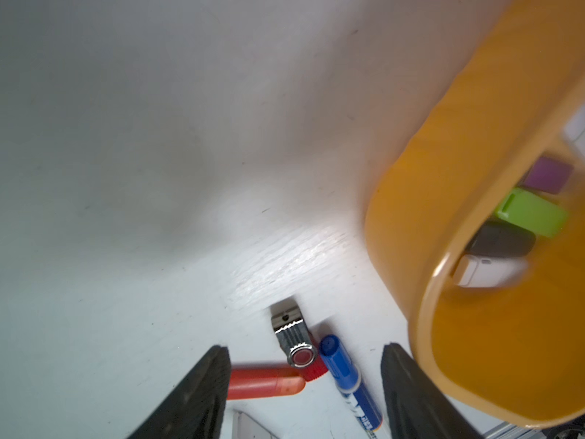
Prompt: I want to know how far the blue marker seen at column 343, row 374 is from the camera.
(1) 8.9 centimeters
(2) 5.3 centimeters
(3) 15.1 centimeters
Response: (3)

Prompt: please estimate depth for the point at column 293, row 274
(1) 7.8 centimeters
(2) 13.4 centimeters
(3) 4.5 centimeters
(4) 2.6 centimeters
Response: (2)

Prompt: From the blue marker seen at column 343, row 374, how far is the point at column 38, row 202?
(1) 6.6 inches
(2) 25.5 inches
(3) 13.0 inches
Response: (1)

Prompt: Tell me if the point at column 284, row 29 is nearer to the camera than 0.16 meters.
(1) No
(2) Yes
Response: (2)

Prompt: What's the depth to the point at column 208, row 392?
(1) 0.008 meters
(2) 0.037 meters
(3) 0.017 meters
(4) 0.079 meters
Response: (4)

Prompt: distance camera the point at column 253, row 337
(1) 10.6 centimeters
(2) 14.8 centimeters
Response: (2)

